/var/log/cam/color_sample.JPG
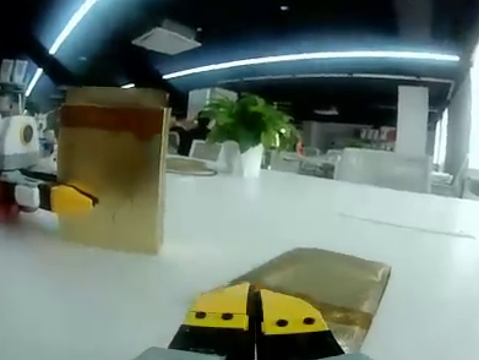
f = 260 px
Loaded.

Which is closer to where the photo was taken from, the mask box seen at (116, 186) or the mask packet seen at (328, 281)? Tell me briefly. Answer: the mask packet
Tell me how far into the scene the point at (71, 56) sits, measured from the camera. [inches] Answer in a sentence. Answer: It's about 172.1 in away.
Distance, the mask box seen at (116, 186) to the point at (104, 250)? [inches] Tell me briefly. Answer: Somewhere around 2.8 in.
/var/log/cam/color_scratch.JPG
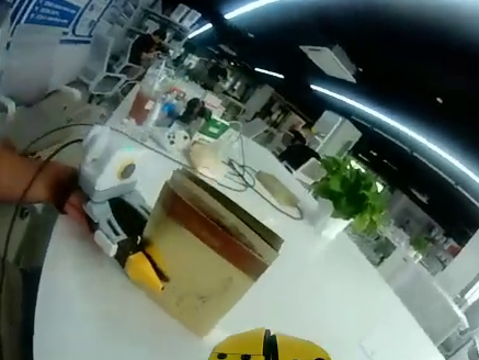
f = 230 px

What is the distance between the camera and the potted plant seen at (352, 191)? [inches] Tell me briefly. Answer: Estimated at 29.8 in.
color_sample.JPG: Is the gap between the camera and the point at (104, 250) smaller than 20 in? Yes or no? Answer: yes
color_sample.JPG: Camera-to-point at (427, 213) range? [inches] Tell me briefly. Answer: Around 20.7 in.
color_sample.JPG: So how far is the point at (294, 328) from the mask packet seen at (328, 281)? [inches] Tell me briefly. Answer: Straight line: 6.0 in.
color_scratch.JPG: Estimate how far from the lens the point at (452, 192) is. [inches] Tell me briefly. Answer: Roughly 137.7 in from the viewpoint.
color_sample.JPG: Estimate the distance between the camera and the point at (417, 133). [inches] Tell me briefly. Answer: Depth: 173.2 in.
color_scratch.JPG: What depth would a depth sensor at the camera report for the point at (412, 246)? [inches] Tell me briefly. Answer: Looks like 113.6 in.
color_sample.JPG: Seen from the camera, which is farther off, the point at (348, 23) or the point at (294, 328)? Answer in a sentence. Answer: That would be the point at (348, 23).
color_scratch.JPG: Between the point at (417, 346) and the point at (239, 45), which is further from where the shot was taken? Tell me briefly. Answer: The point at (239, 45), I'd say.
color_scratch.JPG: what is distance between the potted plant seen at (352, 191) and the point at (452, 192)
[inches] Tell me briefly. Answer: Roughly 196.8 in in a straight line.
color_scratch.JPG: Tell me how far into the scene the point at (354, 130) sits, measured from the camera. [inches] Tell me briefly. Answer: 192.1 in.
